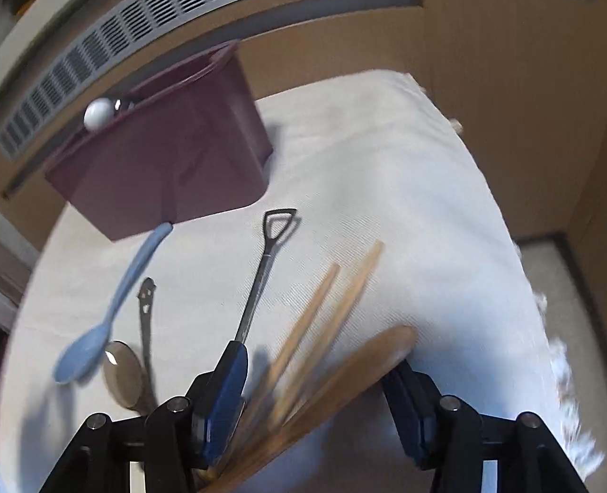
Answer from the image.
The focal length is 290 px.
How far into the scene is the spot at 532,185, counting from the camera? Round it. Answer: Approx. 0.43 metres.
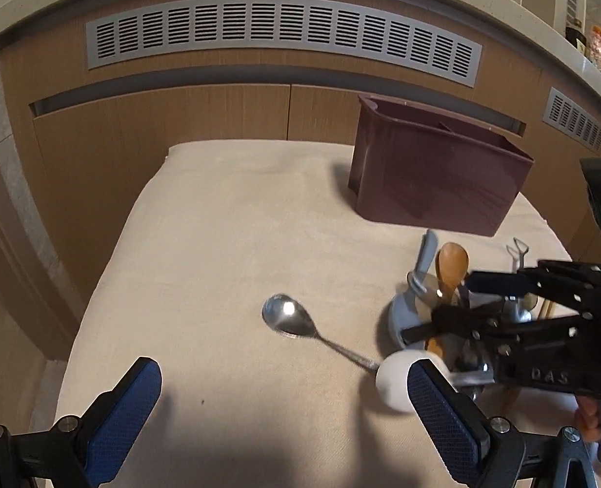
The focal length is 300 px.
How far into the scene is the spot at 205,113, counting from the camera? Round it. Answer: Approx. 0.39 metres.
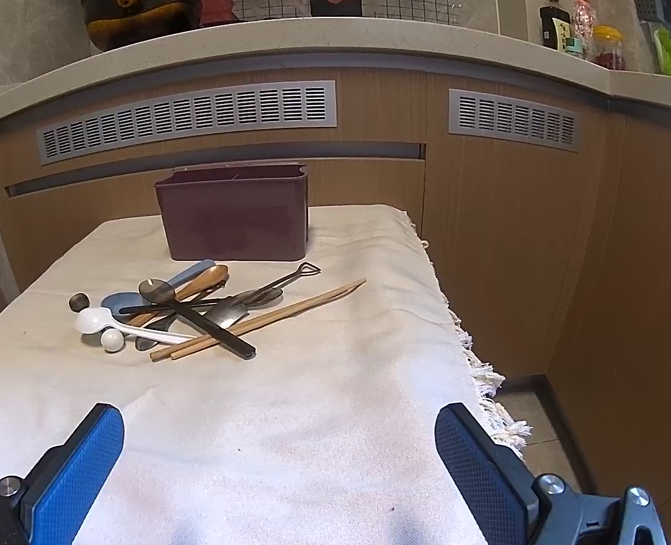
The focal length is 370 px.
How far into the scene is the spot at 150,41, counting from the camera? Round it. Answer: Approx. 0.46 metres.
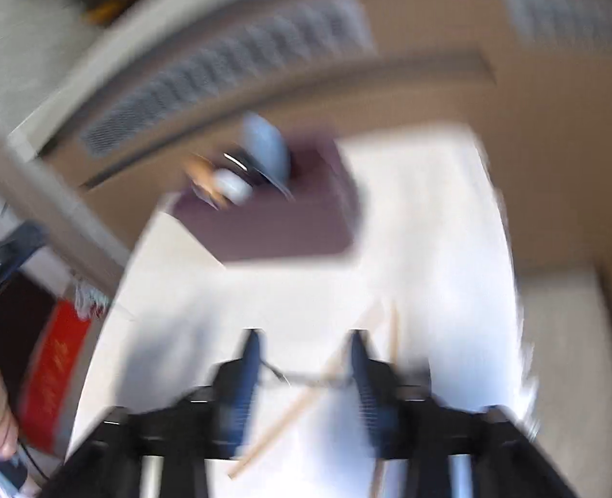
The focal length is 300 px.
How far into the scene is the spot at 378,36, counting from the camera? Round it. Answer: Approx. 0.29 metres.
